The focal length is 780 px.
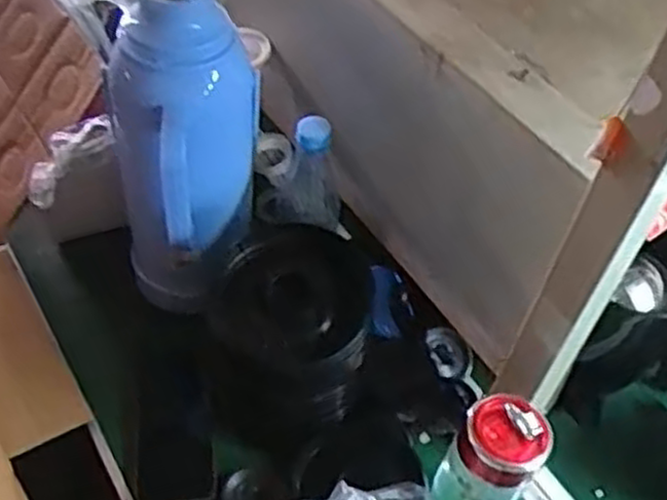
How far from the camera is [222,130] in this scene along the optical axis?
714mm

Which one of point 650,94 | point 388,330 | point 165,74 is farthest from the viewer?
point 388,330

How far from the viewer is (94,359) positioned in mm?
783

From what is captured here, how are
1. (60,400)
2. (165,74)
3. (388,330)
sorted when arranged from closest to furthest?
1. (165,74)
2. (60,400)
3. (388,330)

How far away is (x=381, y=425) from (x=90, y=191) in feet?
1.292

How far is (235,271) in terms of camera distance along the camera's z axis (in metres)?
0.697

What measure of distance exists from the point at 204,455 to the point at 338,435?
132 mm

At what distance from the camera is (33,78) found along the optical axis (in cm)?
83.9

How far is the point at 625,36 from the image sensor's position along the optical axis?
0.688m

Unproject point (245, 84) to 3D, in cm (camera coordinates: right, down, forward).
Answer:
(-7.9, -14.7, 70.0)

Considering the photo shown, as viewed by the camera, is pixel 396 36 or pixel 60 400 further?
pixel 396 36

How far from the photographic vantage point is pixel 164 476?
729 millimetres

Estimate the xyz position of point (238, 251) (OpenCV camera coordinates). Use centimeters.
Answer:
(-8.4, 0.1, 68.6)

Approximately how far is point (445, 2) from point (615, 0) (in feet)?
0.500

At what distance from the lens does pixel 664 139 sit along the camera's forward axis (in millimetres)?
469

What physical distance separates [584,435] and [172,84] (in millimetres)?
519

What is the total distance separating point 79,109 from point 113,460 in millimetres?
342

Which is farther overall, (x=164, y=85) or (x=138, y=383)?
(x=138, y=383)

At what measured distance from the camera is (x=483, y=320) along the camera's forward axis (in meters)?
0.840

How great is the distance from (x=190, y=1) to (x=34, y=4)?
12.10 inches

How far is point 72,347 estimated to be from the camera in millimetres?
789

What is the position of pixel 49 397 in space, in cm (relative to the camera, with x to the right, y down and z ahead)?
(-27.7, 14.4, 74.3)

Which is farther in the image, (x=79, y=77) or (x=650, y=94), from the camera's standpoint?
(x=79, y=77)
